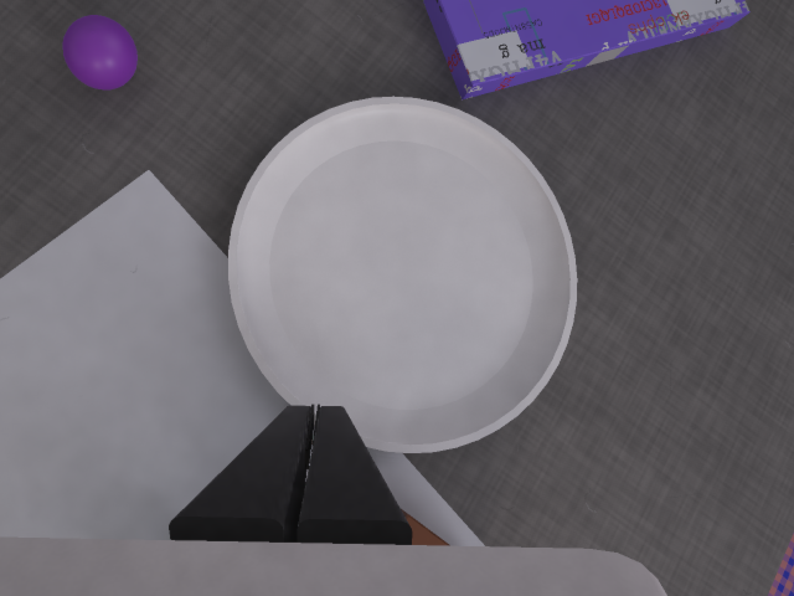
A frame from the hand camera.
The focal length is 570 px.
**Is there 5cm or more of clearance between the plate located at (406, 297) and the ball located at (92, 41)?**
Yes.

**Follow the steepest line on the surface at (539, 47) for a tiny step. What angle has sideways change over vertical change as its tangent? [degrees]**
90

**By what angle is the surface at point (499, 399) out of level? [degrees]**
25

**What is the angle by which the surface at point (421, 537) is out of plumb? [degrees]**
90

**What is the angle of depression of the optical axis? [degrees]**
72

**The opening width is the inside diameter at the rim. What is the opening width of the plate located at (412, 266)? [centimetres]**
21

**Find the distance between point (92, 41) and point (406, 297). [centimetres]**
23

